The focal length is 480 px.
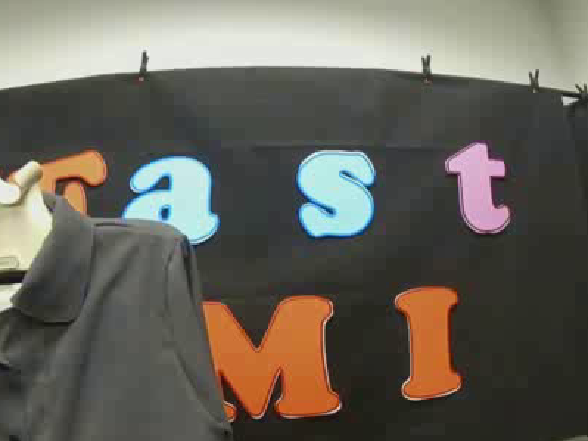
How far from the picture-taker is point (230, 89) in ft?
4.267

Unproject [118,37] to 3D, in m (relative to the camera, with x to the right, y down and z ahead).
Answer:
(-0.731, -0.817, 1.628)

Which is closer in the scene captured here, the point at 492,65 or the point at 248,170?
the point at 248,170

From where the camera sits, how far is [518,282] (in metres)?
1.238

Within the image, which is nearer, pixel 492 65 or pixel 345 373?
pixel 345 373

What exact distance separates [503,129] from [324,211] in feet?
2.198

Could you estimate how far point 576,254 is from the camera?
127.2cm

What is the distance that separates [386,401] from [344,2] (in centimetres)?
175.5

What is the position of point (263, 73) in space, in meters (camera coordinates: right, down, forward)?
(-0.112, -0.493, 1.337)

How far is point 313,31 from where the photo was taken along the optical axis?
68.72 inches

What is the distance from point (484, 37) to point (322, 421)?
6.211 ft

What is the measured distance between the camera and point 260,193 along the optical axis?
47.68 inches

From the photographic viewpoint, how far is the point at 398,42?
5.873 ft

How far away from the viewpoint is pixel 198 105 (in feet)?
4.155

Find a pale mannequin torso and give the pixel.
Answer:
[8, 226]

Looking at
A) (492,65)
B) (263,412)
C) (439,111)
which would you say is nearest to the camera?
(263,412)

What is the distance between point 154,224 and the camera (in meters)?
0.523

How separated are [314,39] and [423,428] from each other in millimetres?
1590

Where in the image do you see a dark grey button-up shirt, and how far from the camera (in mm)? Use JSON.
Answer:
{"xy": [55, 403], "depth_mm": 405}
